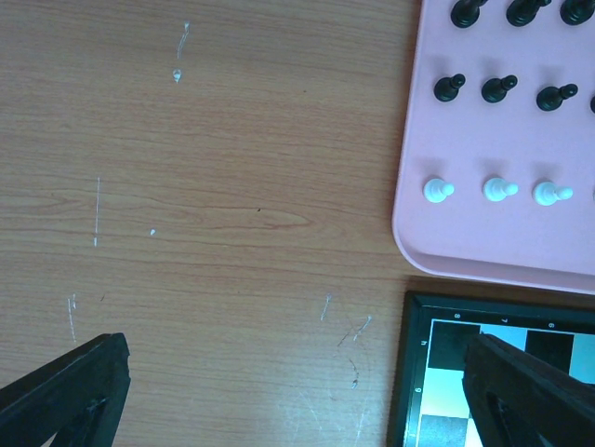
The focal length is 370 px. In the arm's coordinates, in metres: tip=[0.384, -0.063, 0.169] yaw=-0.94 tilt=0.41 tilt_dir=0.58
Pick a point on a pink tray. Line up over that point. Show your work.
Pink tray: at (468, 140)
Going straight down, the gripper lands at: (292, 270)
Error right in the picture ≈ 0.119 m
Error up in the picture ≈ 0.088 m
Picture right, in the arm's axes = (cos(yaw), sin(yaw)) = (cos(-0.94), sin(-0.94)) = (0.590, -0.808)
Picture up, in the arm's axes = (-sin(yaw), cos(yaw)) = (0.808, 0.590)
Move = error right · picture right + error up · picture up = 0.119 · (0.590, -0.808) + 0.088 · (0.808, 0.590) = (0.141, -0.044) m
New position = tip + move = (0.384, -0.063) + (0.141, -0.044) = (0.525, -0.107) m
Length of the move = √(0.141² + (-0.044)²) = 0.148 m
Lined up before moving (within 0.02 m)? 0.148 ≥ 0.02, so no
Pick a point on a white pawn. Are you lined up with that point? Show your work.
White pawn: at (437, 190)
Going straight down, the gripper lands at: (292, 270)
Error right in the picture ≈ 0.095 m
Error up in the picture ≈ 0.053 m
Picture right, in the arm's axes = (cos(yaw), sin(yaw)) = (cos(-0.94), sin(-0.94)) = (0.590, -0.808)
Picture up, in the arm's axes = (-sin(yaw), cos(yaw)) = (0.808, 0.590)
Move = error right · picture right + error up · picture up = 0.095 · (0.590, -0.808) + 0.053 · (0.808, 0.590) = (0.099, -0.045) m
New position = tip + move = (0.384, -0.063) + (0.099, -0.045) = (0.483, -0.108) m
Length of the move = √(0.099² + (-0.045)²) = 0.109 m
Lined up (within 0.02 m)? 0.109 ≥ 0.02, so no
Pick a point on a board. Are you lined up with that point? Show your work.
Board: at (430, 414)
Going straight down, the gripper lands at: (292, 270)
Error right in the picture ≈ 0.091 m
Error up in the picture ≈ -0.095 m
Picture right, in the arm's axes = (cos(yaw), sin(yaw)) = (cos(-0.94), sin(-0.94)) = (0.590, -0.808)
Picture up, in the arm's axes = (-sin(yaw), cos(yaw)) = (0.808, 0.590)
Move = error right · picture right + error up · picture up = 0.091 · (0.590, -0.808) + (-0.095) · (0.808, 0.590) = (-0.023, -0.130) m
New position = tip + move = (0.384, -0.063) + (-0.023, -0.130) = (0.361, -0.193) m
Length of the move = √((-0.023)² + (-0.130)²) = 0.132 m
Lined up (within 0.02 m)? 0.132 ≥ 0.02, so no
